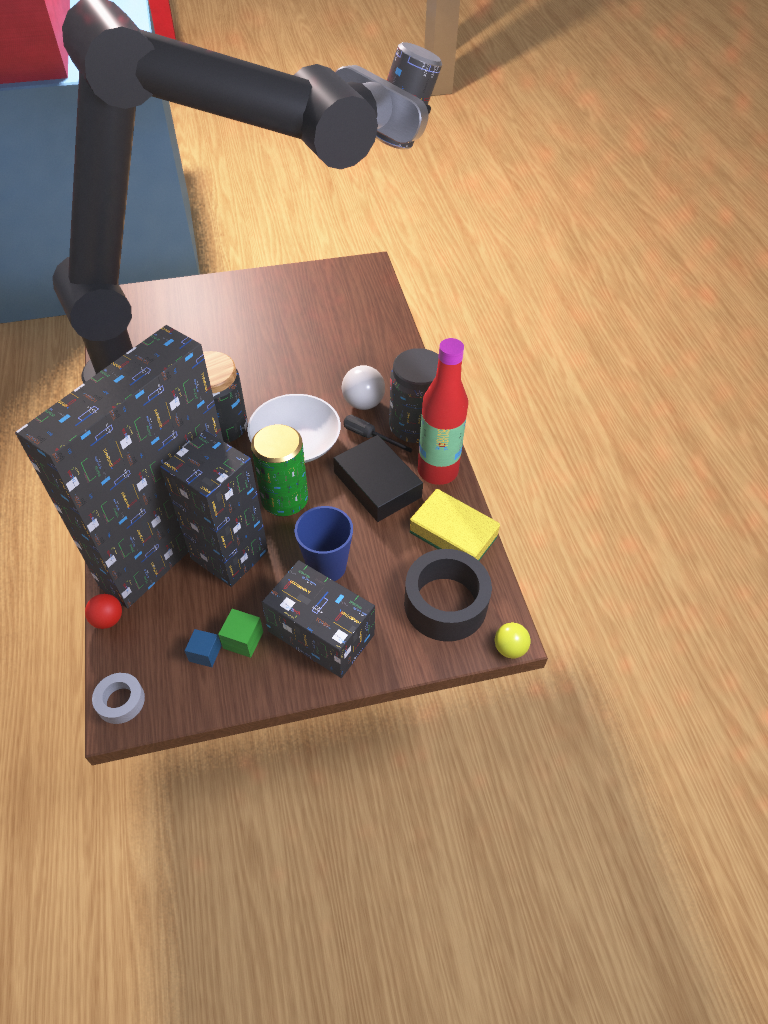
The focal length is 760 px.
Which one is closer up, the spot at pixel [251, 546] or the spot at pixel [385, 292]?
The spot at pixel [251, 546].
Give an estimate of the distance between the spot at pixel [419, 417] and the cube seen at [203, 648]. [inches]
Approx. 17.3 in.
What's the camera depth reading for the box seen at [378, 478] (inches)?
Approx. 41.5 in.
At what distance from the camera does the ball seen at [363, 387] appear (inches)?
Approx. 44.5 in.
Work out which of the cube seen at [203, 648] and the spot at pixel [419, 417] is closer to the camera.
The cube seen at [203, 648].
